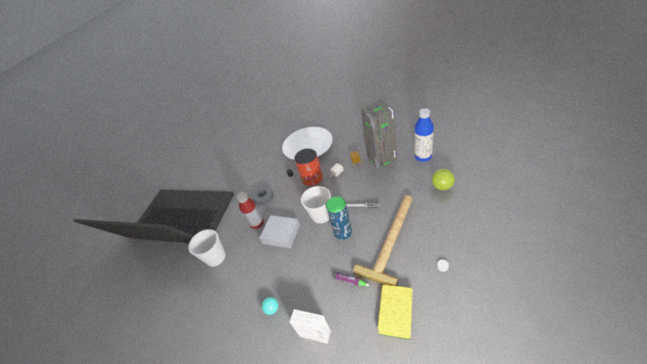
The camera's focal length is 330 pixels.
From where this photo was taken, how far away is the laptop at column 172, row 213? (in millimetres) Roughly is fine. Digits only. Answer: 1112
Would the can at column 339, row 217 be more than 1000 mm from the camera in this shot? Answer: No
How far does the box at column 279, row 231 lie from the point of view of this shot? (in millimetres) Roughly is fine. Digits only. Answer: 942
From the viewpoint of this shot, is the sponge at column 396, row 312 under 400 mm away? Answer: No
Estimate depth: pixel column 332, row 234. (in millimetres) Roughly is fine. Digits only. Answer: 939
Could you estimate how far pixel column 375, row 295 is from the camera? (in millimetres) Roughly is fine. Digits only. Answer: 792
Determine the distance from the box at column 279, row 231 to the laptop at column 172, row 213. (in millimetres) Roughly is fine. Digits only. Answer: 425
